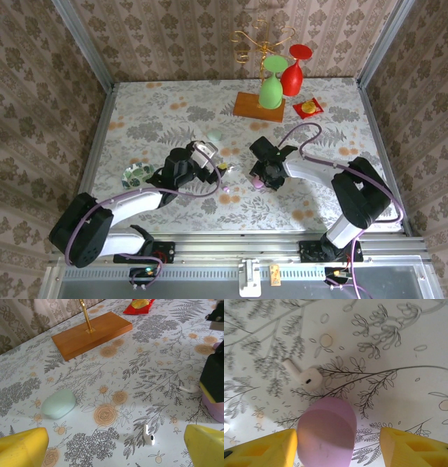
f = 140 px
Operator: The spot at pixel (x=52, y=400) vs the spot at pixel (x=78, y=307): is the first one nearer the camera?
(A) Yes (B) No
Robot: A
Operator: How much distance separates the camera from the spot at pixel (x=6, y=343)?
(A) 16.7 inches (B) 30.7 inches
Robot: A
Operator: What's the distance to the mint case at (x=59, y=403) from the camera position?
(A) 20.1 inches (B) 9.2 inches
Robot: B
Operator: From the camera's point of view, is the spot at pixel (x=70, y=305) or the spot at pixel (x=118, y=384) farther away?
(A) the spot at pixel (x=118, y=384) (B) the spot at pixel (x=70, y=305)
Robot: B
